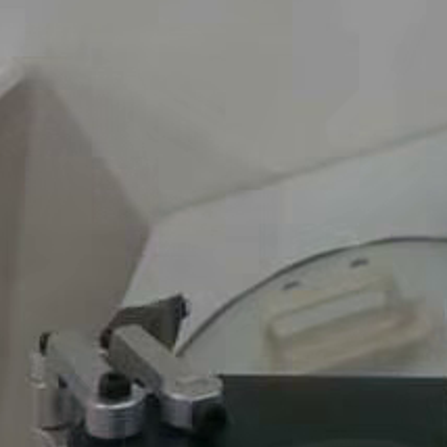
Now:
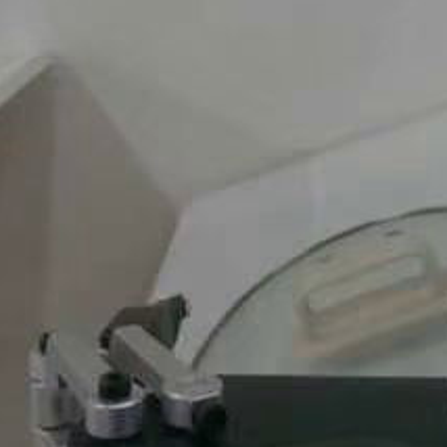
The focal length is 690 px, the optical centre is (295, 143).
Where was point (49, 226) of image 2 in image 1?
[18, 237]
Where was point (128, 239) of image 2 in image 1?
[97, 252]
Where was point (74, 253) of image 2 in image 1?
[42, 265]
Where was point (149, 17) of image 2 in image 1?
[128, 35]
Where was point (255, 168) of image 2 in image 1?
[227, 187]
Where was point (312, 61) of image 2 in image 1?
[287, 85]
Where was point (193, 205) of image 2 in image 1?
[163, 222]
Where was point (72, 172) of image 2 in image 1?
[43, 184]
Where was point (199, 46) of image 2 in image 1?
[176, 66]
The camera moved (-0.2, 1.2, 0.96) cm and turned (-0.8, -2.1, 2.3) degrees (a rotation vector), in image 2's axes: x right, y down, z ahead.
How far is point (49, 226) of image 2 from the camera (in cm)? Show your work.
Match in image 1: (18, 237)
Lens distortion: small
With the camera's turn undone = (18, 237) rotated by (0.8, 2.1, -2.3) degrees = (51, 236)
Disparity in y = 236 - 226 = 10 px
Pixels from centre = 236 - 143 = 93 px
Depth = (focal length × move down - pixels from centre × move ahead) / disparity = (690 × 1.2 - 93 × 0.96) / 10 = (828 - 89.28) / 10 = 738.72 / 10 = 73.9 cm
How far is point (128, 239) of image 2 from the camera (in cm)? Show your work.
Match in image 1: (97, 252)
Lens distortion: small
With the camera's turn undone = (97, 252) rotated by (0.8, 2.1, -2.3) degrees = (129, 248)
Disparity in y = 248 - 239 = 9 px, too small to triangulate
Depth by eye ≈ 74.7 cm
